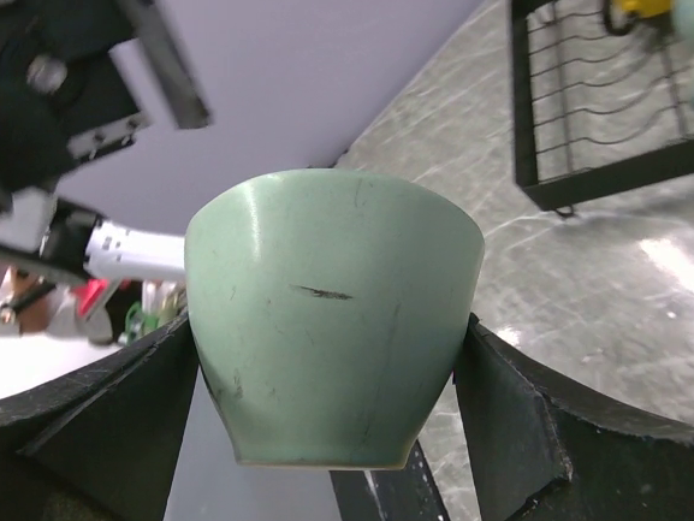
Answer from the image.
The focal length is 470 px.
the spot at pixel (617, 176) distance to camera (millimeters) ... 389
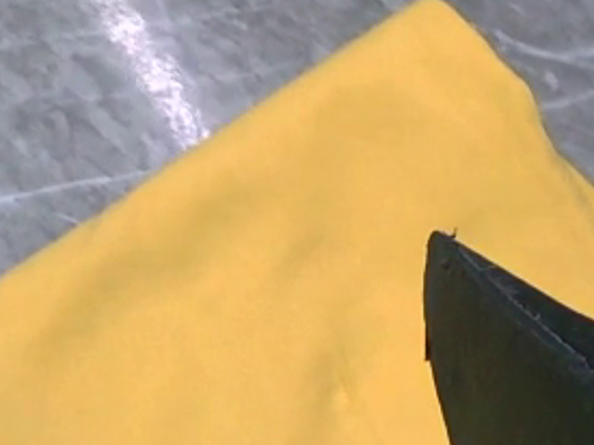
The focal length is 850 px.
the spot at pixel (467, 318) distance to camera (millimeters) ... 127
